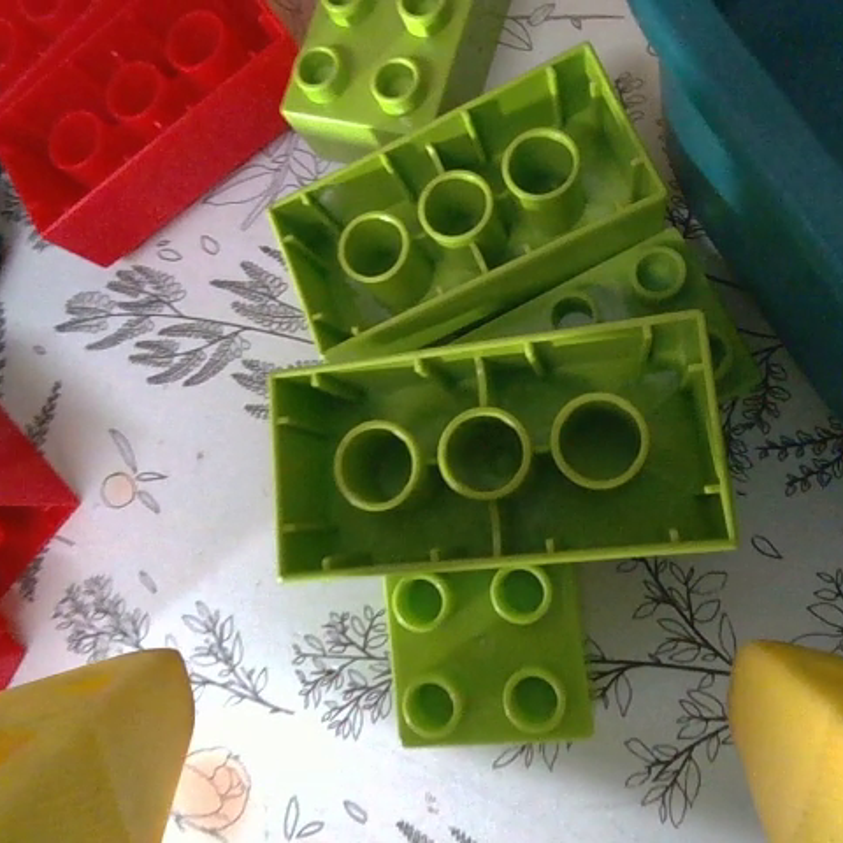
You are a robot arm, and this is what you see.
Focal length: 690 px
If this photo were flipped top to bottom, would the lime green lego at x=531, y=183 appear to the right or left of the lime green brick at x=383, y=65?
Right

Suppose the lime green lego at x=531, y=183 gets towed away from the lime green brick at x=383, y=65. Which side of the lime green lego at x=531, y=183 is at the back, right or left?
Left

